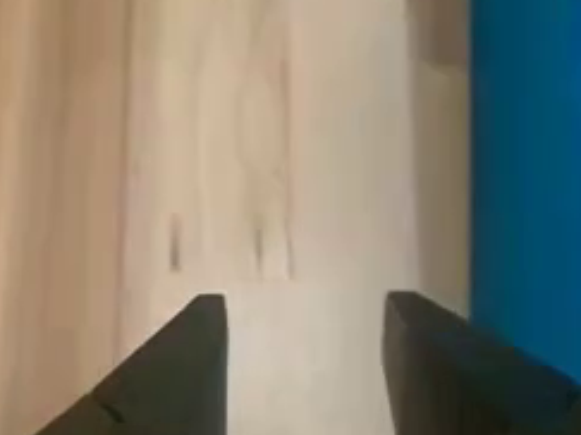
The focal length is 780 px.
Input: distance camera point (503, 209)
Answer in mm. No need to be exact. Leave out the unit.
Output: 242
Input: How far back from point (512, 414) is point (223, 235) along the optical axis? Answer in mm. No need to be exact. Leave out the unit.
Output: 167
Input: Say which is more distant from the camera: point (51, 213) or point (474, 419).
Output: point (51, 213)
